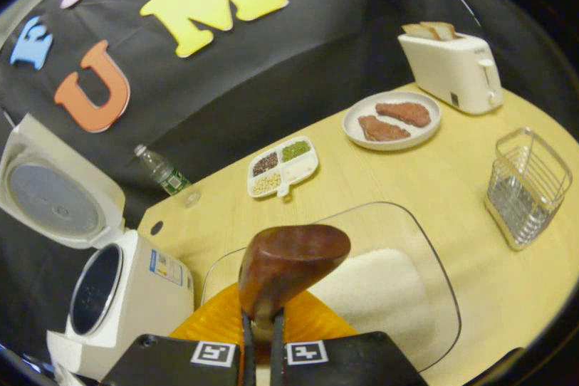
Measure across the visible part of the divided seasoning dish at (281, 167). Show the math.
True size: about 17.2 cm
Edges: (247, 186), (316, 154)
Size in pixels = sqrt((316 - 247)^2 + (186 - 154)^2) = 76 px
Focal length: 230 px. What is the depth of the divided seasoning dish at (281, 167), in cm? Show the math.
Distance from the camera = focal length * true size / size in pixels = 230 * 17.2 / 76 = 52.1 cm
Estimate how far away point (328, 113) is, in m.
0.631
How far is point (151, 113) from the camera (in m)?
0.620
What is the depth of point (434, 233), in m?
0.217
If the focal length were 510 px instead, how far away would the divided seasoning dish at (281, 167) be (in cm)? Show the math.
Distance from the camera = focal length * true size / size in pixels = 510 * 17.2 / 76 = 115.4 cm
